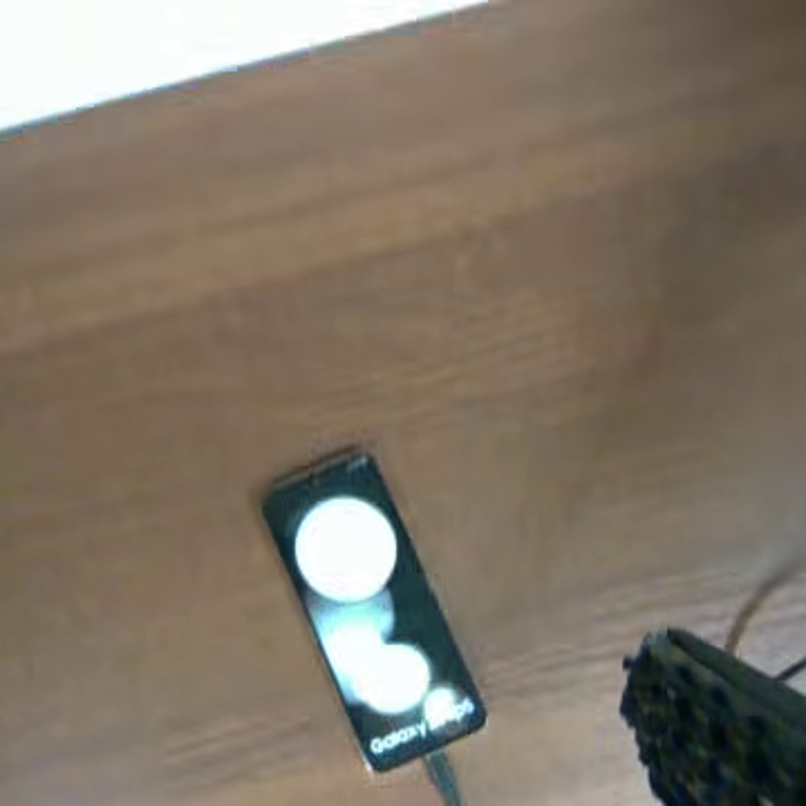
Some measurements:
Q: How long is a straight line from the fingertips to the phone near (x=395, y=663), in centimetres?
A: ~32.9 centimetres
